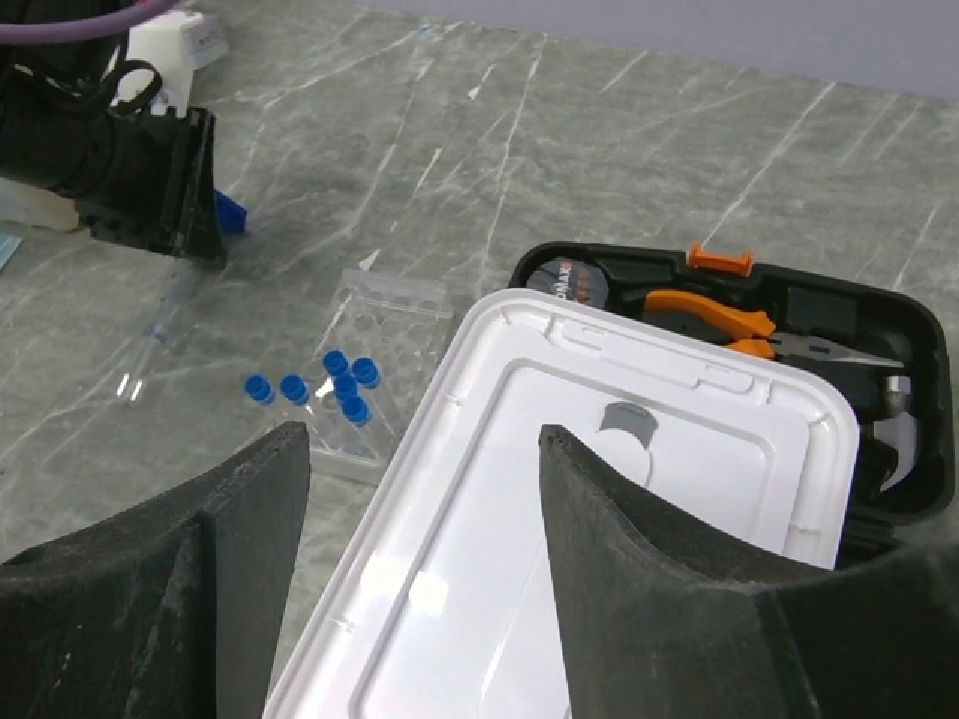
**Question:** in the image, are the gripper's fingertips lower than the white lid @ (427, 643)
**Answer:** No.

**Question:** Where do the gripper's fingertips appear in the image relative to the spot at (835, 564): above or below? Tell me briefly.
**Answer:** The gripper's fingertips appear above the spot at (835, 564) in the image.

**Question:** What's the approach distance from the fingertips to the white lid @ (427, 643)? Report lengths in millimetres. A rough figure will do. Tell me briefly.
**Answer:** About 17 mm.

